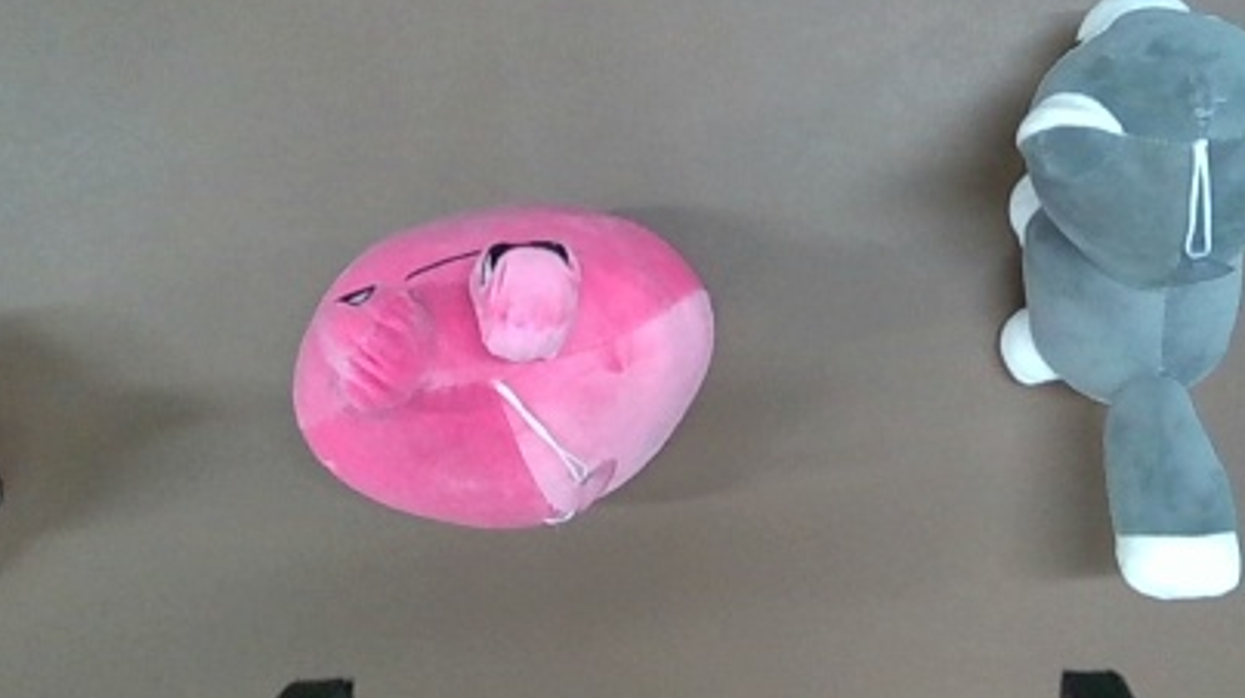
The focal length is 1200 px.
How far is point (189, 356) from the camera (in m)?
0.63
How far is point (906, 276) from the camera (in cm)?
62.4
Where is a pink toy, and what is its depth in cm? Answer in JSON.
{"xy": [505, 362], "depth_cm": 47.5}
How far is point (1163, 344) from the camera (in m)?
0.53
